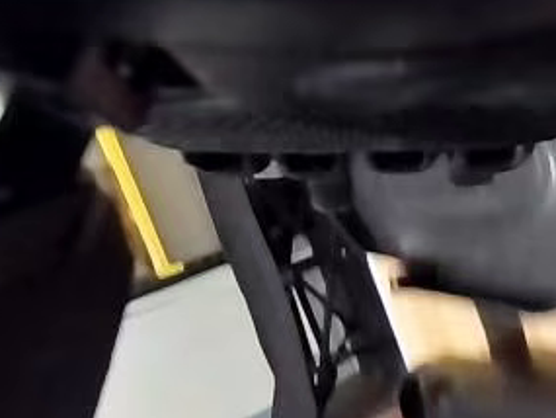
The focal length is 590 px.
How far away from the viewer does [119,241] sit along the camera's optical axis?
0.08 m

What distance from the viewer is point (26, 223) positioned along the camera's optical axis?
0.06 meters

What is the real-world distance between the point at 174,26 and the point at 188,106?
0.02m

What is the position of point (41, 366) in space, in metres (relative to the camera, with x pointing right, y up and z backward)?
(-0.028, -0.019, -0.069)

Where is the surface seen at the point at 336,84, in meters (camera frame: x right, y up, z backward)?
(0.006, 0.013, -0.064)

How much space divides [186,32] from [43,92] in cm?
1.6

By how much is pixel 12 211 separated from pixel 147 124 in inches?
0.95

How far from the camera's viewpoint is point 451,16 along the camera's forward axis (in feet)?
0.18

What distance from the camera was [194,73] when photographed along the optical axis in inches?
2.58

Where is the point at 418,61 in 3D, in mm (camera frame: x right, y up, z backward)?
(14, 14, -60)

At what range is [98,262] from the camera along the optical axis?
2.94 inches

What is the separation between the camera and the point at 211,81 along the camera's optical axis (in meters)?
0.07

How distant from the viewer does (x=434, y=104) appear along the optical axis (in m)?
0.07

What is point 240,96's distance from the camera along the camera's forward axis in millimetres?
68

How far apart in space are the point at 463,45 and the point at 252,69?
0.068 feet

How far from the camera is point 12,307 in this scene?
0.06 m

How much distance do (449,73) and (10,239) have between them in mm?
48
